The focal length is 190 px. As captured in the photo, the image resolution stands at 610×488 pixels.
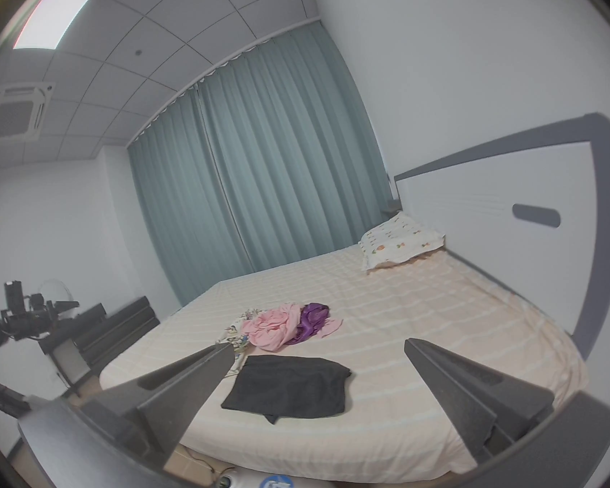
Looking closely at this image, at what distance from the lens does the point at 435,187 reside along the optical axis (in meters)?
0.745

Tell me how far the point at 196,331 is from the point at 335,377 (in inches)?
35.53

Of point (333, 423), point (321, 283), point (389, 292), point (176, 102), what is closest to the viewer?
point (333, 423)

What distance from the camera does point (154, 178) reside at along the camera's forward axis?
7.238 ft

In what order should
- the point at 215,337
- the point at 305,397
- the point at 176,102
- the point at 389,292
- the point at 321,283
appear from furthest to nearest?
the point at 176,102 → the point at 321,283 → the point at 215,337 → the point at 389,292 → the point at 305,397

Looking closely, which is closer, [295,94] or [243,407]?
[243,407]

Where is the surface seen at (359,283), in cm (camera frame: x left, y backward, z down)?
(-26.3, -87.7, 18.9)

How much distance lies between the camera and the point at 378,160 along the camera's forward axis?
1.644 meters

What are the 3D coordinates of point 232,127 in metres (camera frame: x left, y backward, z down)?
(0.820, -1.831, -1.294)

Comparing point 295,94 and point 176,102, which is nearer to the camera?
point 295,94

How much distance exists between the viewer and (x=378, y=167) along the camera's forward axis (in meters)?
1.666

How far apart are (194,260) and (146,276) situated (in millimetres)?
854

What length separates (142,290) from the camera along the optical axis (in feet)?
7.008

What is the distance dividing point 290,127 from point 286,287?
1.555 m

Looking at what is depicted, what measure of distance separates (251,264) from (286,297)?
1.300 meters

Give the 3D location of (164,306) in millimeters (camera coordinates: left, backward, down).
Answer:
(2159, -2376, 930)

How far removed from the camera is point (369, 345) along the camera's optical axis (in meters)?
0.480

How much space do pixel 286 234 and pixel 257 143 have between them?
102.7 centimetres

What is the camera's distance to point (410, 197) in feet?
3.657

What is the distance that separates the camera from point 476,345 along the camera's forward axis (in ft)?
0.999

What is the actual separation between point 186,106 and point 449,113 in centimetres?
278.5

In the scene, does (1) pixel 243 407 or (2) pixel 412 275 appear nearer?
(1) pixel 243 407

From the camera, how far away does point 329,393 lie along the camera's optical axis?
0.348 meters
